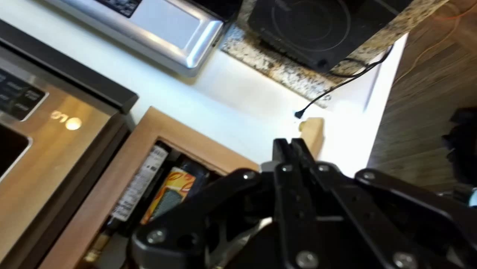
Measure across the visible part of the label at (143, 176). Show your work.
Physical size ~ 14.5 cm
Opposite edges: (117, 218), (161, 148)
Apparent size = sqrt((161 - 117)**2 + (218 - 148)**2) = 83 px
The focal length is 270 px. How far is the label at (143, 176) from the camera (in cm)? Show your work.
Distance from the camera = focal length * physical size / apparent size = 270 * 14.5 / 83 = 47.2 cm
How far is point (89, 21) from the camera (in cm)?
76.0
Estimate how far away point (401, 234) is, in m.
0.08
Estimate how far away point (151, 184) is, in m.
0.52
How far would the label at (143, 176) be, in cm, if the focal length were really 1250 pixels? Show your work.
Distance from the camera = focal length * physical size / apparent size = 1250 * 14.5 / 83 = 218.4 cm
